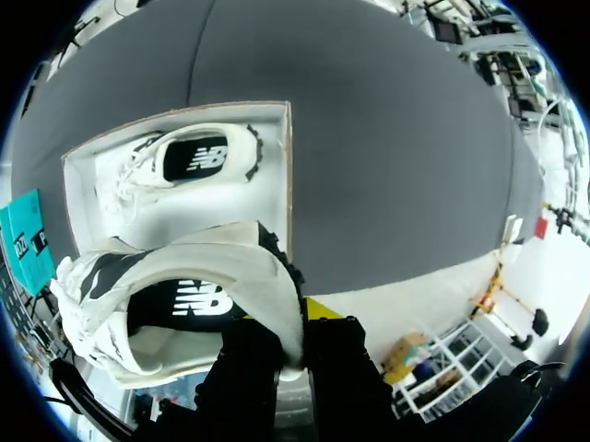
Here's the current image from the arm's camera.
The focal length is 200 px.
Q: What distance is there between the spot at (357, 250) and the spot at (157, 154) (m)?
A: Best guess: 0.364 meters.
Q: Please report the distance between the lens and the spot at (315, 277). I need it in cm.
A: Roughly 37.2 centimeters.
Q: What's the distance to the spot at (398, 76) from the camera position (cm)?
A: 26.6 centimeters from the camera.
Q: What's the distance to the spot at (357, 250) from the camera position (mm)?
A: Roughly 370 millimeters from the viewpoint.
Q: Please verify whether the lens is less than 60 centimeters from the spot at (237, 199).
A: yes
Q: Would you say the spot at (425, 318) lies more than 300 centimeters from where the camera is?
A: no
